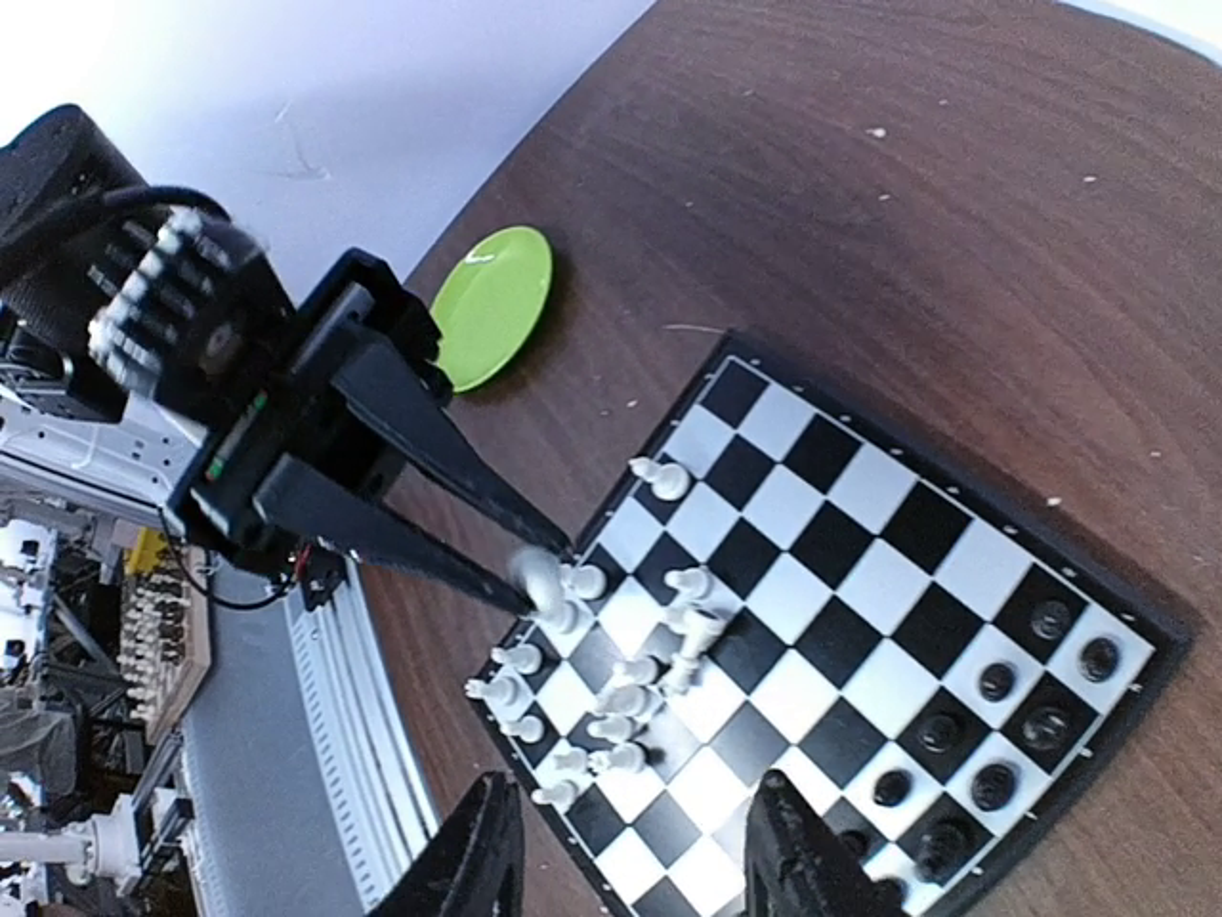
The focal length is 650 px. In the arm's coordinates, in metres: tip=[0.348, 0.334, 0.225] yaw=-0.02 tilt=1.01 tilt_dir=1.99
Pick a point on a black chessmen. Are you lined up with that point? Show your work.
Black chessmen: at (995, 784)
Spot straight below the gripper: (894, 750)
Gap right in the picture ≈ 0.041 m
Gap up in the picture ≈ -0.021 m
Picture right, in the arm's axes = (cos(yaw), sin(yaw)) = (cos(-0.02), sin(-0.02)) = (1.000, -0.020)
Picture up, in the arm's axes = (-sin(yaw), cos(yaw)) = (0.020, 1.000)
Move = gap right · picture right + gap up · picture up = 0.041 · (1.000, -0.020) + (-0.021) · (0.020, 1.000) = (0.041, -0.022) m
Goal = tip + move = (0.348, 0.334) + (0.041, -0.022) = (0.389, 0.312) m
Length of the move = √(0.041² + (-0.022)²) = 0.047 m
Lined up (within 0.02 m)? 0.047 ≥ 0.02, so no
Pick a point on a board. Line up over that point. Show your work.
Board: at (881, 581)
Spot straight below the gripper: (894, 750)
Gap right in the picture ≈ 0.003 m
Gap up in the picture ≈ 0.073 m
Picture right, in the arm's axes = (cos(yaw), sin(yaw)) = (cos(-0.02), sin(-0.02)) = (1.000, -0.020)
Picture up, in the arm's axes = (-sin(yaw), cos(yaw)) = (0.020, 1.000)
Move = gap right · picture right + gap up · picture up = 0.003 · (1.000, -0.020) + 0.073 · (0.020, 1.000) = (0.004, 0.073) m
Goal = tip + move = (0.348, 0.334) + (0.004, 0.073) = (0.352, 0.407) m
Length of the move = √(0.004² + 0.073²) = 0.073 m
Lined up before moving (within 0.02 m)? 0.073 ≥ 0.02, so no
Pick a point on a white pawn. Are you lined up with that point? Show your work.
White pawn: at (669, 478)
Spot straight below the gripper: (894, 750)
Gap right in the picture ≈ -0.097 m
Gap up in the picture ≈ 0.146 m
Picture right, in the arm's axes = (cos(yaw), sin(yaw)) = (cos(-0.02), sin(-0.02)) = (1.000, -0.020)
Picture up, in the arm's axes = (-sin(yaw), cos(yaw)) = (0.020, 1.000)
Move = gap right · picture right + gap up · picture up = -0.097 · (1.000, -0.020) + 0.146 · (0.020, 1.000) = (-0.094, 0.148) m
Goal = tip + move = (0.348, 0.334) + (-0.094, 0.148) = (0.254, 0.482) m
Length of the move = √((-0.094)² + 0.148²) = 0.175 m
Lined up (within 0.02 m)? 0.175 ≥ 0.02, so no
